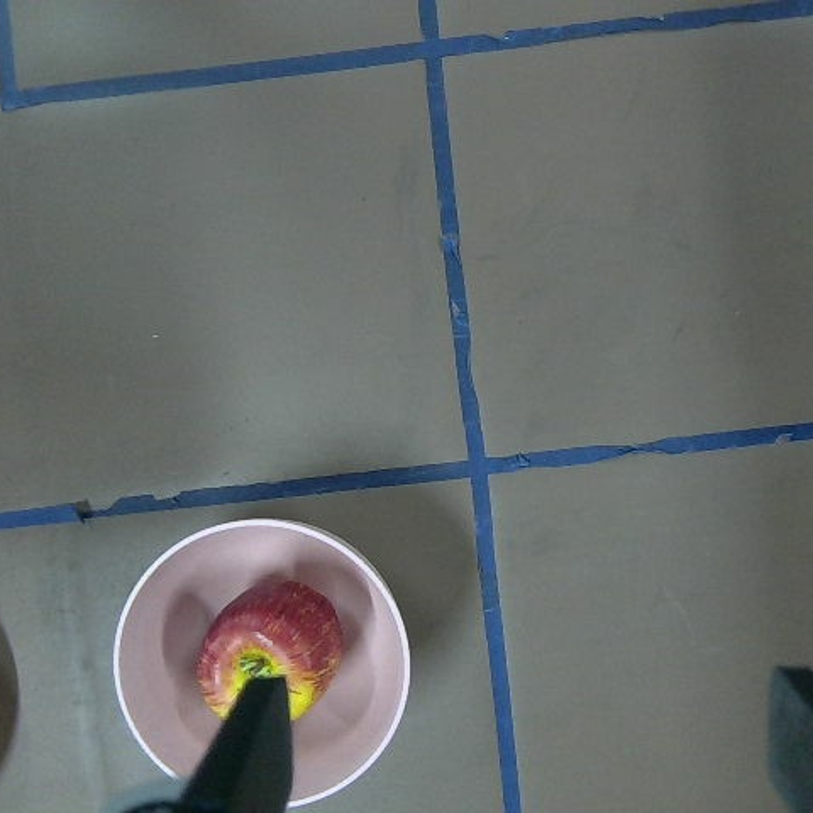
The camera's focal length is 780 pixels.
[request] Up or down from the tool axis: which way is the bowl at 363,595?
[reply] Down.
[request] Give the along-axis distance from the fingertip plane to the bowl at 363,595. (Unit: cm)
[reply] 28.8 cm.
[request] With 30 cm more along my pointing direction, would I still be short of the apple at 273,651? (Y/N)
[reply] N.
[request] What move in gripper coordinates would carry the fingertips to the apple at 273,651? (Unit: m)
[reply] Left 0.113 m, down 0.091 m and forward 0.239 m.
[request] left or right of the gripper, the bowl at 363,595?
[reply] Left.
